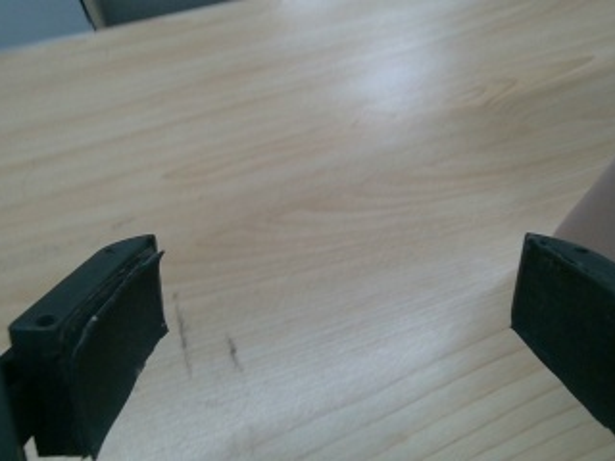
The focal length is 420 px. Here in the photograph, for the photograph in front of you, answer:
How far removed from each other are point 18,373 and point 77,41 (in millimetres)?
354

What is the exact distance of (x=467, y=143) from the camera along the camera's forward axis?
27.1 centimetres

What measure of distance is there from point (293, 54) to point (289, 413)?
259 mm

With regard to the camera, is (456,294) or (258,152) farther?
(258,152)

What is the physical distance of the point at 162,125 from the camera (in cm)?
27.8

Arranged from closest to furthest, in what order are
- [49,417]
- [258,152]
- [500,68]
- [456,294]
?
[49,417]
[456,294]
[258,152]
[500,68]

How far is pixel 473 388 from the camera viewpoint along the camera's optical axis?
0.187m

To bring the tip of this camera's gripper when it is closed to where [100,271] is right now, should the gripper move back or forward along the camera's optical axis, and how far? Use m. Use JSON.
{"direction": "back", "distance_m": 0.037}

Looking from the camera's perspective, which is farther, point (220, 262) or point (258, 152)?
point (258, 152)

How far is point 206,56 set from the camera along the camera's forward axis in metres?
0.321

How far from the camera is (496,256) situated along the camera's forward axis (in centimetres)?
22.4

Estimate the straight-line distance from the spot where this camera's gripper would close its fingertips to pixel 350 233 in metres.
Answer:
0.119

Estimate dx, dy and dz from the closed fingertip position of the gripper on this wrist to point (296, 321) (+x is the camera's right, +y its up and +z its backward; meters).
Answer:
(-0.011, -0.037, -0.088)

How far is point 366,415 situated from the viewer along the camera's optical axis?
0.590 feet

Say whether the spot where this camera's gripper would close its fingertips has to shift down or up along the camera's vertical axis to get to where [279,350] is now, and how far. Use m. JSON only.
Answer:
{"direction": "down", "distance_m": 0.049}

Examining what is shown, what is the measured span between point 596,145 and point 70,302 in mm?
310

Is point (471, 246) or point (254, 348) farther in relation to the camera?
point (471, 246)

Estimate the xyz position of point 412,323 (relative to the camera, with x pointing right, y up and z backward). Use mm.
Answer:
(50, -45, -203)

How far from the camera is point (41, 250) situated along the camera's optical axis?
22.3 cm

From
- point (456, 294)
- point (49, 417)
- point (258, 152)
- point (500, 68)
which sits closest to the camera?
point (49, 417)

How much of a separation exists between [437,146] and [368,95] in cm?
6.5

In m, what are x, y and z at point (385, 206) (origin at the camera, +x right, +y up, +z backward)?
(0.044, 0.014, -0.241)

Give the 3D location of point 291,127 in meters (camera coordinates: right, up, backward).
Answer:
(-0.011, 0.068, -0.277)

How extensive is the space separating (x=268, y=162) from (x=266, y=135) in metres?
0.024

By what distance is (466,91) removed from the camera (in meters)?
0.300

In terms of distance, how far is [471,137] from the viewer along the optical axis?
0.274 metres

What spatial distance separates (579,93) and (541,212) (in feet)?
0.398
